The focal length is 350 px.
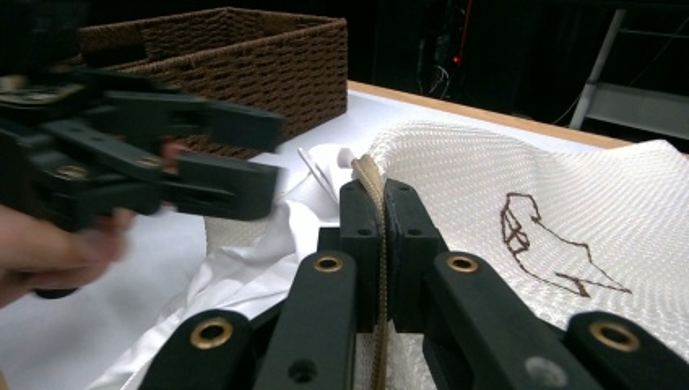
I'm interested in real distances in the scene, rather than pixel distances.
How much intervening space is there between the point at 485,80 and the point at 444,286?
168.7 cm

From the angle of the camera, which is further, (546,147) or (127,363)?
(546,147)

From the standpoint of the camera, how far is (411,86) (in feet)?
5.306

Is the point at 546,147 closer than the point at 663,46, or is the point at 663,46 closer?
the point at 546,147

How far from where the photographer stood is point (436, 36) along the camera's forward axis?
160.7cm

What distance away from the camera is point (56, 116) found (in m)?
0.133

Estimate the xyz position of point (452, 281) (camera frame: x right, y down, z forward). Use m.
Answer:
(0.020, 0.016, 0.064)

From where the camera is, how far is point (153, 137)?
0.173 metres

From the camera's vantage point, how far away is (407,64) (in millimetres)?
1548

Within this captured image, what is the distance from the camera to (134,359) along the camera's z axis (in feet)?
0.653

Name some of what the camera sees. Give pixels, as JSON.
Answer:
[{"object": "mesh bag", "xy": [520, 163]}]

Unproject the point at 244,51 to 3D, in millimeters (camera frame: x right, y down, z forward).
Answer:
(-95, -138, 337)

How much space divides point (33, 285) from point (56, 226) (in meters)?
0.056

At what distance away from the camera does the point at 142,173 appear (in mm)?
125

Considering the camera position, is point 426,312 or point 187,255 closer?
point 426,312

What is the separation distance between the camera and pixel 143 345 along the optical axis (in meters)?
0.204

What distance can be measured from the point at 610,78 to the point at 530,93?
0.272 m

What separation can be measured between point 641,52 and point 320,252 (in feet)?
5.511
